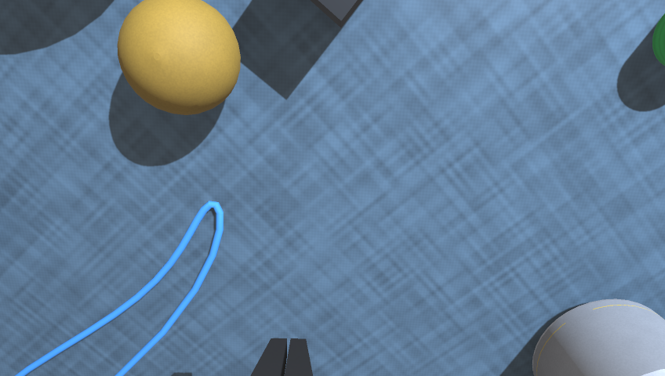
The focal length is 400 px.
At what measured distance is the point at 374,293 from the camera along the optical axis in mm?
218

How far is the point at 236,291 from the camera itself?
0.719 feet

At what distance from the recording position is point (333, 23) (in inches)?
6.93

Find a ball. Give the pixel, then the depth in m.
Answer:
(179, 55), 0.139 m

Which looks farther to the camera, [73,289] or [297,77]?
[73,289]

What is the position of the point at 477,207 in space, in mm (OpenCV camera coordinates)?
(73, 10, 201)

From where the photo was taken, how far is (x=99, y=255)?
0.214 m

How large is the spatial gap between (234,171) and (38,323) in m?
0.149

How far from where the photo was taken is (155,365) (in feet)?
0.773

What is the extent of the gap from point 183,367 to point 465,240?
0.580 ft

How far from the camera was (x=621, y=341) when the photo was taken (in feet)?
0.606

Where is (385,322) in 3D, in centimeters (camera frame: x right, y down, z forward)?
(2.9, 7.5, 22.3)

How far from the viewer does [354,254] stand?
211 mm

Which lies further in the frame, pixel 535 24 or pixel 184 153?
pixel 184 153

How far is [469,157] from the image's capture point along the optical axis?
19.4 centimetres

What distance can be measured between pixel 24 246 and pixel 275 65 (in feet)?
0.542

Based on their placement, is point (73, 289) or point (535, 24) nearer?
point (535, 24)

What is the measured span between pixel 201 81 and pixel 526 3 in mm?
139
